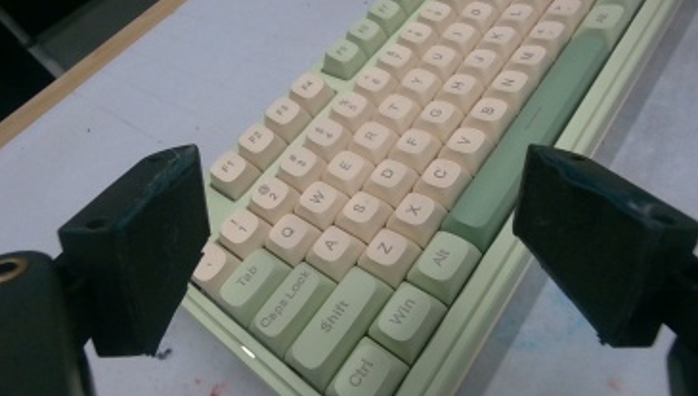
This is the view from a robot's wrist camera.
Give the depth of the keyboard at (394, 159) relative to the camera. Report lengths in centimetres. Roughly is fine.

18 centimetres.

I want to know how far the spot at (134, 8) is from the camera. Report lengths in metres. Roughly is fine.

1.53 metres.

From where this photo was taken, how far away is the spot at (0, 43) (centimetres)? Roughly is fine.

127 centimetres.

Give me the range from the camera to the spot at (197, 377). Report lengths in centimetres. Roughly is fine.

17 centimetres.

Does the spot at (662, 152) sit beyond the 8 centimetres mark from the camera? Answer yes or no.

Yes.

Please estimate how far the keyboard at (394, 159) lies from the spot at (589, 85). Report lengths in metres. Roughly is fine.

0.09 metres.

